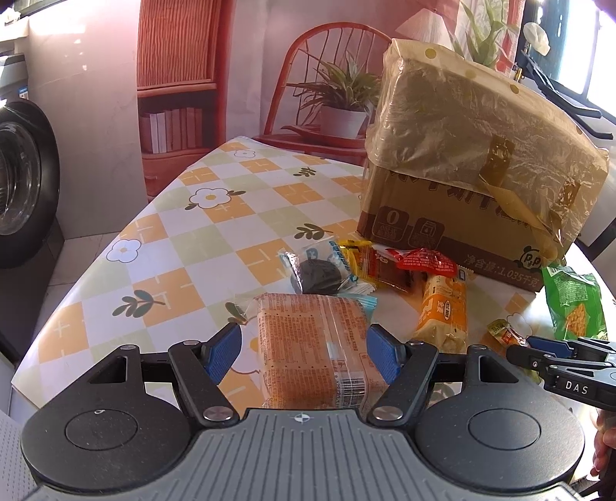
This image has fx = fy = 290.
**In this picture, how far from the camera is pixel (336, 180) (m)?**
0.458 metres.

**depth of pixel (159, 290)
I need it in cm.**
23.8 centimetres.

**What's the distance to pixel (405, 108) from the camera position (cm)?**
23.2 centimetres.

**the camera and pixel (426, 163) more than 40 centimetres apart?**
No.

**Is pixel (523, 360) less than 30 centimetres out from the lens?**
Yes.

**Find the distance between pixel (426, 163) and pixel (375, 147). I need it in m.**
0.055 metres.

